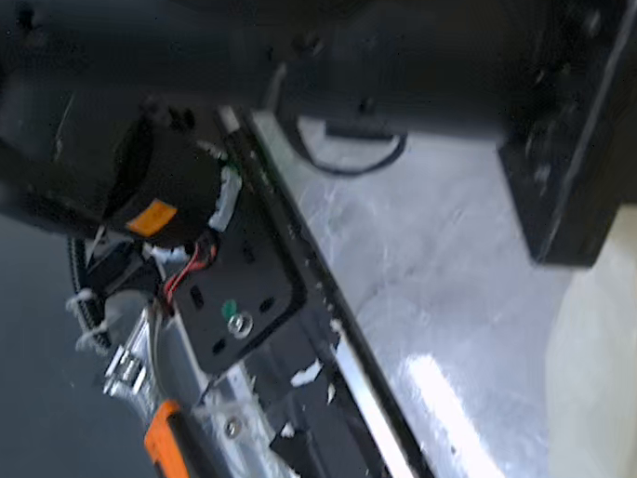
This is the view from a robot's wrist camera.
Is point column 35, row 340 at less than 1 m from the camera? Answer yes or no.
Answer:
Yes
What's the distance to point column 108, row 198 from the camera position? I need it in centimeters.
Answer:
35.0
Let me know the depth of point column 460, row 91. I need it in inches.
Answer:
5.1
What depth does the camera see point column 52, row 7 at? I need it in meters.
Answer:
0.124
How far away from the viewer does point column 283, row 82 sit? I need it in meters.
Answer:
0.130
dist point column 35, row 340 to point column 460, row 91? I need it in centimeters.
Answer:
42.5
